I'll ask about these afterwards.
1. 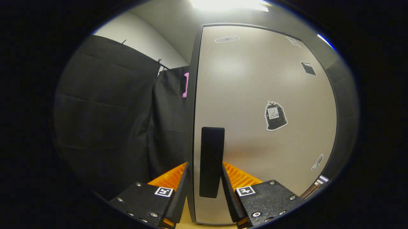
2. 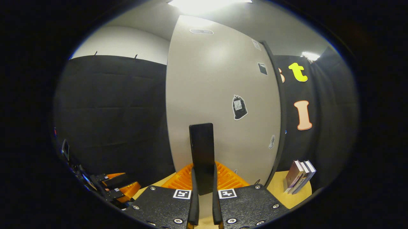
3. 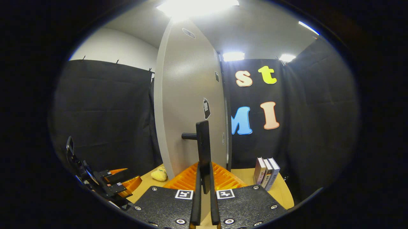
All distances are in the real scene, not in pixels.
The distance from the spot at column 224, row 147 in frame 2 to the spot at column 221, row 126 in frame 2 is 4.4 cm.
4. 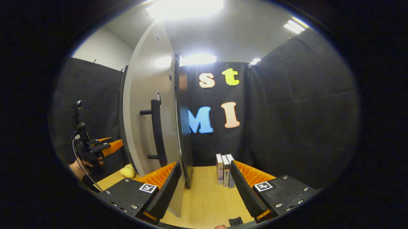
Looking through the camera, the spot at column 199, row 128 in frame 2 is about 12.7 cm away.
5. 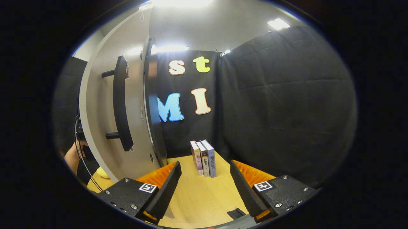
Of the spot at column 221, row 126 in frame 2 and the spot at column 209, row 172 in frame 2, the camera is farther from the spot at column 221, row 126 in frame 2.
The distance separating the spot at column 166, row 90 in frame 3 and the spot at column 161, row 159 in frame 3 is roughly 105.0 cm.
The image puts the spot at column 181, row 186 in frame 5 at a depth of 47.3 cm.
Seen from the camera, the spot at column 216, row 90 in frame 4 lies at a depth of 108.4 cm.
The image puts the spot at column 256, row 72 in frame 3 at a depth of 94.5 cm.
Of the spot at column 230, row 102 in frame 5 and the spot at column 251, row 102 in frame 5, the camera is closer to the spot at column 251, row 102 in frame 5.
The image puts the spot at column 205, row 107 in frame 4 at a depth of 105.1 cm.
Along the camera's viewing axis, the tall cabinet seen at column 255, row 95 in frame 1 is 15.7 cm out.
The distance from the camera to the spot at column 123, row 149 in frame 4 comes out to 76.3 cm.
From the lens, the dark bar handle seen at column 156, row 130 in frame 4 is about 16.2 cm away.
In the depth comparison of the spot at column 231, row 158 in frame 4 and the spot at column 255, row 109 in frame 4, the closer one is the spot at column 231, row 158 in frame 4.
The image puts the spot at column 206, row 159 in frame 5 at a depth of 52.1 cm.
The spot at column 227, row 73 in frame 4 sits 111.9 cm from the camera.
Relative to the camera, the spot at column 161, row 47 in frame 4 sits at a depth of 23.3 cm.
